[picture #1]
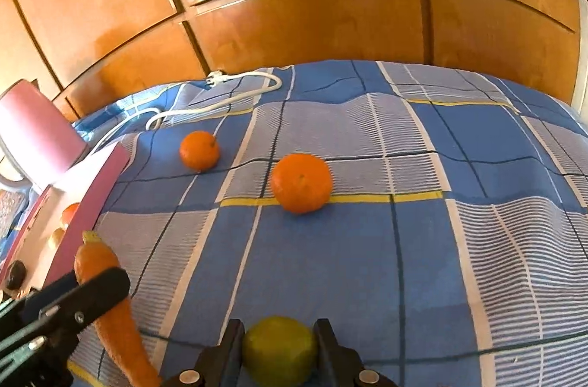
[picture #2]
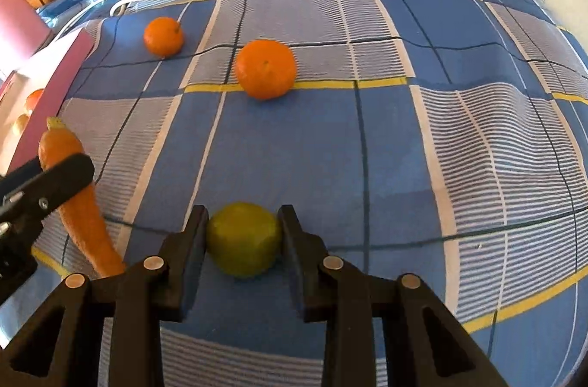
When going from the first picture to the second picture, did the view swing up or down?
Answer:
Down.
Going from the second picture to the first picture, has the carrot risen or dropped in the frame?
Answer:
Dropped.
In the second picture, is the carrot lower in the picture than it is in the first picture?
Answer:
No.
